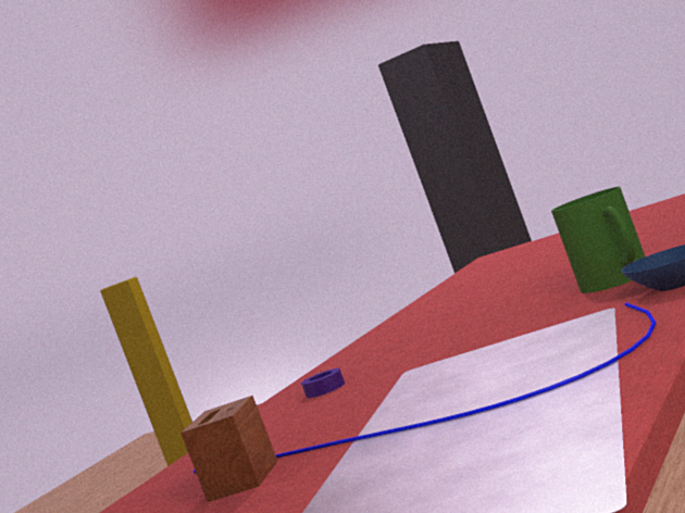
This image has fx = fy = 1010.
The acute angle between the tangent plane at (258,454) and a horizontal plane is 90 deg.
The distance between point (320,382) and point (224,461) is 337 millimetres.
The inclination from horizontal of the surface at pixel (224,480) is 90 deg.
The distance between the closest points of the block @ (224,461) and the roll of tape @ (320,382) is 261 millimetres.
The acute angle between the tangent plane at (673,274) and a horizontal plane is 49 deg.
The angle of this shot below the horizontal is 3 deg.
